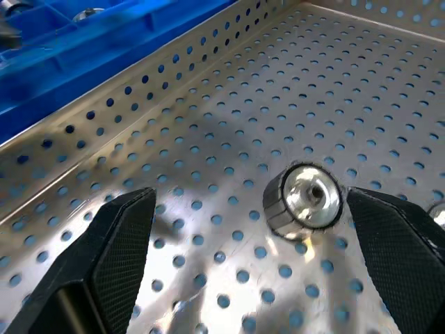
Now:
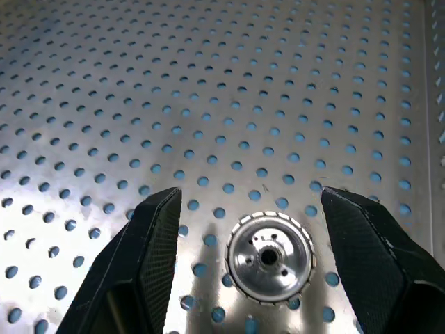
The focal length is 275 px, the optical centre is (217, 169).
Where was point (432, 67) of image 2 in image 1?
out of view
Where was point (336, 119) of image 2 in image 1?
out of view
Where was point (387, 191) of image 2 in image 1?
out of view
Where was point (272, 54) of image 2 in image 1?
out of view
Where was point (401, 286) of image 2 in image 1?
on the gripper
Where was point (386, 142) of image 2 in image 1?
out of view
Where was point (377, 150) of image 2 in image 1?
out of view
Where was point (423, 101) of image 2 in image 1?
out of view
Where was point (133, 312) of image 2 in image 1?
on the gripper
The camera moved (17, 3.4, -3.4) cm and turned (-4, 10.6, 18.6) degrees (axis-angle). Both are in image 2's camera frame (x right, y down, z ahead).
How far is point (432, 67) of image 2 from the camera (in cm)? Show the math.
Match in image 1: out of view, so can't triangulate
Estimated depth ≈ 18.8 cm
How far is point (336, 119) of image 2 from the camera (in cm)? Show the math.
Match in image 1: out of view, so can't triangulate
Estimated depth ≈ 17.5 cm
